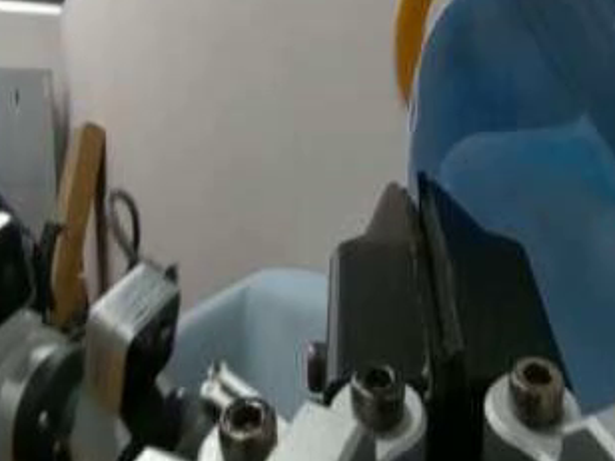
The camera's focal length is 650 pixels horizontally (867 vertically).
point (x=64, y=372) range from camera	34.9 cm
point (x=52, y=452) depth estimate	34.5 cm
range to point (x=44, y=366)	35.0 cm
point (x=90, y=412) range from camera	33.0 cm
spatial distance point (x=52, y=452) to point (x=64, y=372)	3.1 cm
